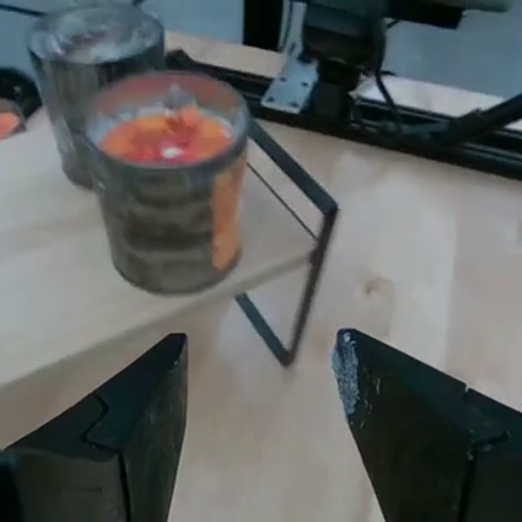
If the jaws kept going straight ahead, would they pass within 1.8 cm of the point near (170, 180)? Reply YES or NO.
NO
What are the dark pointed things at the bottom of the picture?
The gripper's black fingers
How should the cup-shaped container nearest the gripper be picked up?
Grip it gently around its sides and keep it upright, since it looks like glass and has something inside.
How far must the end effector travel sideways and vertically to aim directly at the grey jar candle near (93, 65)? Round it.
left: 7 cm and up: 7 cm
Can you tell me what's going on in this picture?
A black gripper is open in front of a raised wooden shelf holding smoky glass containers, one with something orange and red inside, above a light wooden table.
